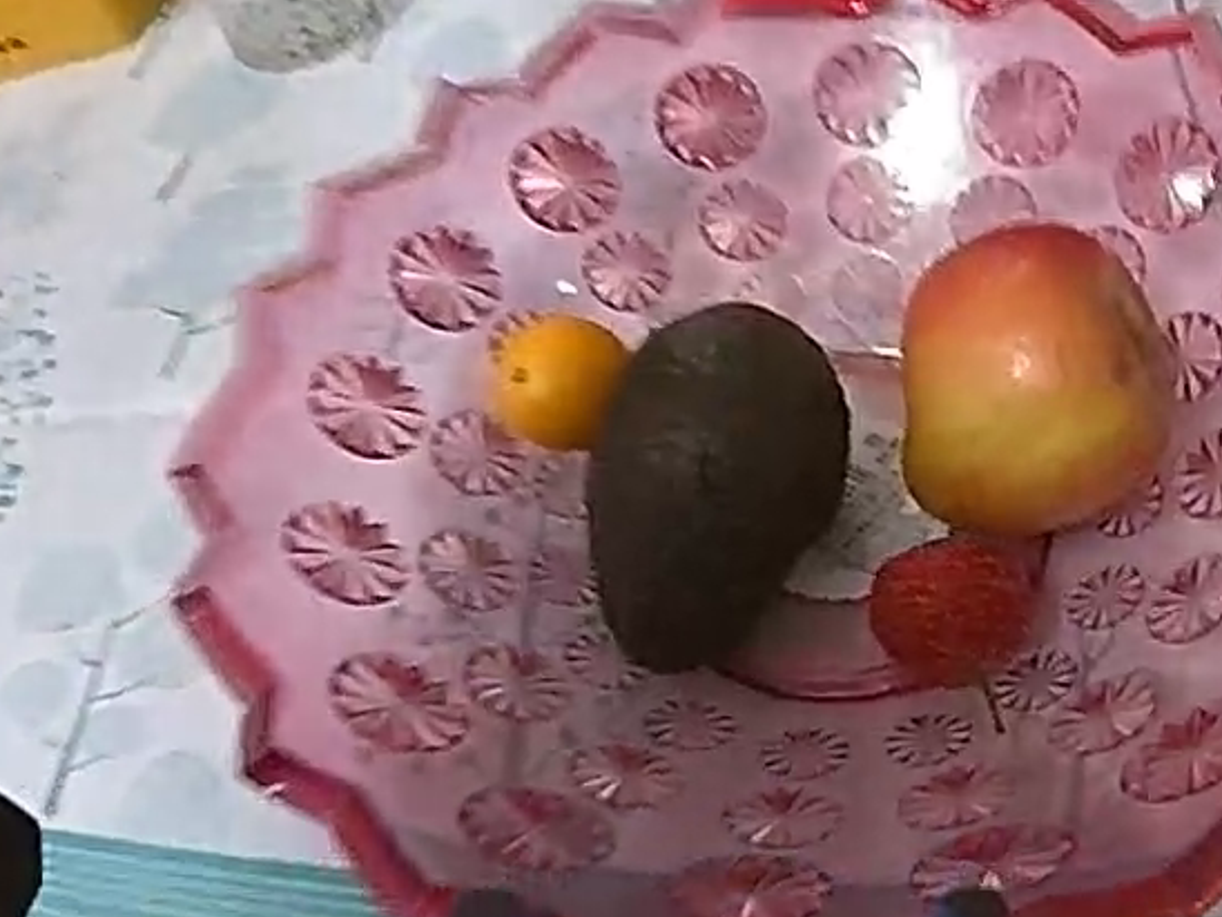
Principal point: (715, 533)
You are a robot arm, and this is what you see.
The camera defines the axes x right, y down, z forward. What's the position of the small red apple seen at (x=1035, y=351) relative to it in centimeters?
(6.2, -4.4, 26.7)
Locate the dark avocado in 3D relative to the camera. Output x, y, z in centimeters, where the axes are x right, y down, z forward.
(-0.2, -1.9, 28.1)
